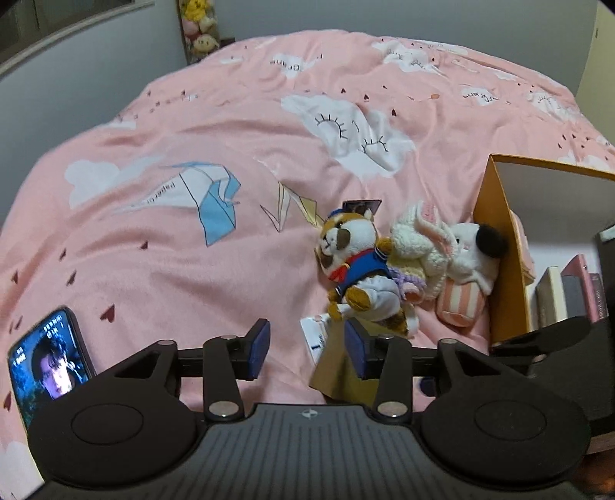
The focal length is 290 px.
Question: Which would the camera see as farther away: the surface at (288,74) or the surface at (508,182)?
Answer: the surface at (288,74)

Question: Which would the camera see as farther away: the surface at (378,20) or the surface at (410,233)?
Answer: the surface at (378,20)

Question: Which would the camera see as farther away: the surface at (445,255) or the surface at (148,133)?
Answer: the surface at (148,133)

